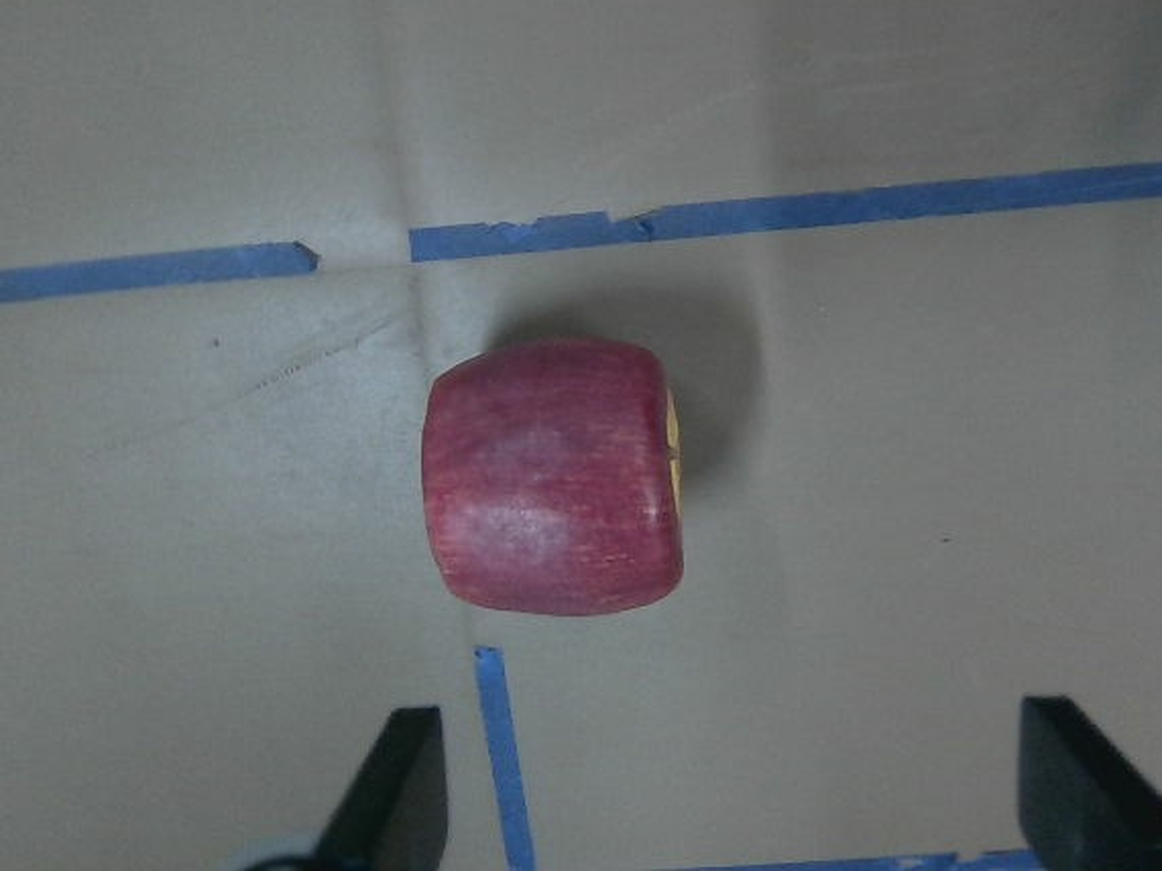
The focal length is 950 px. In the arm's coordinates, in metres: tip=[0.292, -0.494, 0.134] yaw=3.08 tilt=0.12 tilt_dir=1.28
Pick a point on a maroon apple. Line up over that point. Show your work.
Maroon apple: pixel (550, 448)
Spot straight below the gripper: (705, 465)
Offset right in the picture ≈ -0.040 m
Offset up in the picture ≈ 0.026 m
Picture right, in the arm's axes = (cos(yaw), sin(yaw)) = (cos(3.08), sin(3.08)) = (-0.998, 0.062)
Picture up, in the arm's axes = (-sin(yaw), cos(yaw)) = (-0.062, -0.998)
Move = offset right × picture right + offset up × picture up = -0.040 × (-0.998, 0.062) + 0.026 × (-0.062, -0.998) = (0.038, -0.028) m
Goal = tip + move = (0.292, -0.494) + (0.038, -0.028) = (0.330, -0.522) m
Distance to move = √(0.038² + (-0.028)²) = 0.047 m
Lined up to begin with (within 0.02 m)? 0.047 ≥ 0.02, so no
